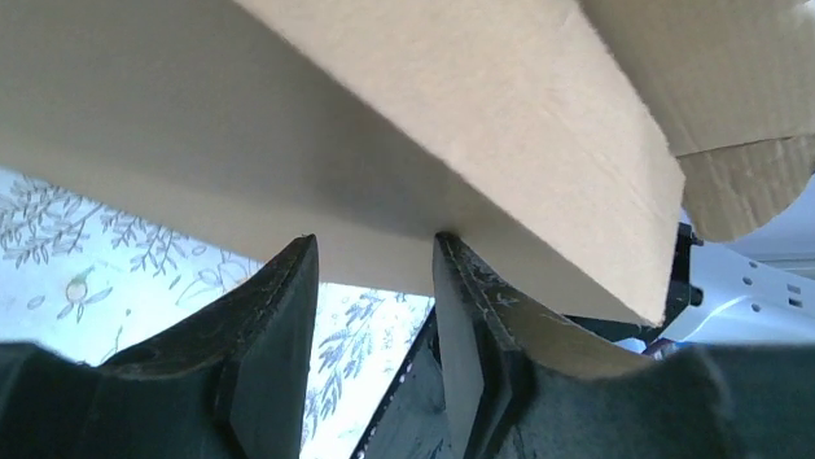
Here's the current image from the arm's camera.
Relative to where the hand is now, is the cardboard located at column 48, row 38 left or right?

left

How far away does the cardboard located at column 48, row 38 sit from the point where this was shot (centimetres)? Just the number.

10

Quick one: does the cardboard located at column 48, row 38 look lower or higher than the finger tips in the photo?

higher

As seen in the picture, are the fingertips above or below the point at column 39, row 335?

above

